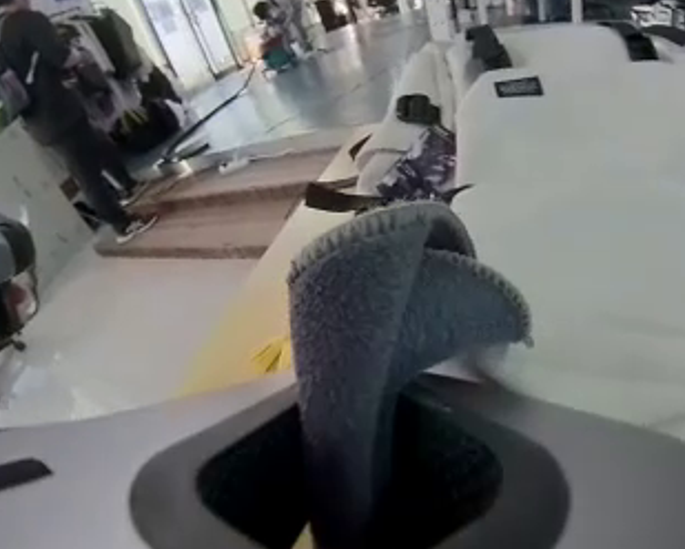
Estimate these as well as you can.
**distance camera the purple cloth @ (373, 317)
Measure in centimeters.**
Approx. 7.8cm

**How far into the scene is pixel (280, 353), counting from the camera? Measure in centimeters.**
Approx. 25.8cm

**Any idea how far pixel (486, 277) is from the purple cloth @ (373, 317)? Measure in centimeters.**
Approx. 3.4cm

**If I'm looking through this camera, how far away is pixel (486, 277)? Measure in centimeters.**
Approx. 8.7cm

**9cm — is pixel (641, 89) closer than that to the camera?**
No

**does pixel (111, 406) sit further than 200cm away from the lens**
No

